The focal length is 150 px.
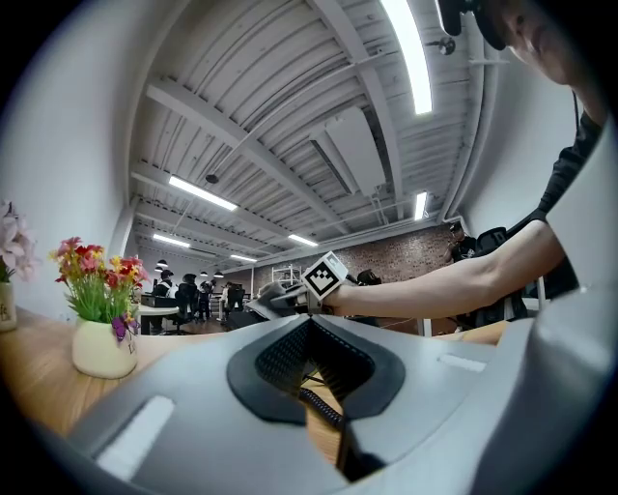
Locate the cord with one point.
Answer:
(322, 407)

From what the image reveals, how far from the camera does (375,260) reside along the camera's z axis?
378.4 centimetres

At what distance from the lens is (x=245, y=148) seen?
158.3 centimetres

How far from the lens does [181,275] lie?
4.045 m

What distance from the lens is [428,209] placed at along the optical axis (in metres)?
3.232

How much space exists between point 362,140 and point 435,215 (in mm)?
3122

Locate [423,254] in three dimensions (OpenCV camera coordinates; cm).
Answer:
(294.7, 23.4, 319.9)

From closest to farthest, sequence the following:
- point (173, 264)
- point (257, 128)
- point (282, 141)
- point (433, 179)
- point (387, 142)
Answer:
point (257, 128)
point (387, 142)
point (282, 141)
point (433, 179)
point (173, 264)

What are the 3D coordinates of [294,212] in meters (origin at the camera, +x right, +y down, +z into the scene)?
(-0.371, -0.821, 3.498)

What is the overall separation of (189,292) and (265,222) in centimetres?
238.3

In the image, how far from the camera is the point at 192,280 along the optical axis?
87.03 inches

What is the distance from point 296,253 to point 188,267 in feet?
12.967

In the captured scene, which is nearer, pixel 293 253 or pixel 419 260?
pixel 419 260

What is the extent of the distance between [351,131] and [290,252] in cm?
395.8

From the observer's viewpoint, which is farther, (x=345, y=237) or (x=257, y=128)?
(x=345, y=237)

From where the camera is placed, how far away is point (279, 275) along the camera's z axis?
15.395 ft

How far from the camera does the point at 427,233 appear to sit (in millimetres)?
3247

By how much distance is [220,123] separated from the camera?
4.090ft
